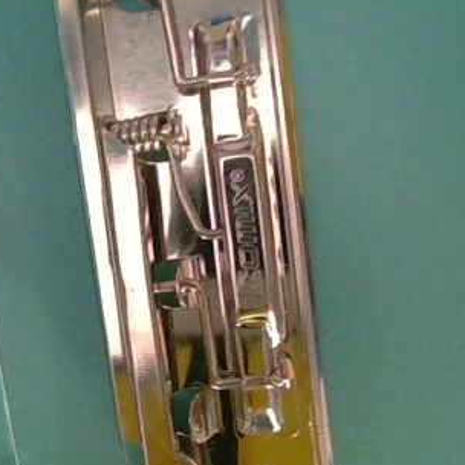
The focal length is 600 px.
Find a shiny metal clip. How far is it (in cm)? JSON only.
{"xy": [170, 8], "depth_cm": 9.5}
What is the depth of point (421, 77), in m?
0.10
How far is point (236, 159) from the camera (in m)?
0.10
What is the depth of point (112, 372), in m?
0.10
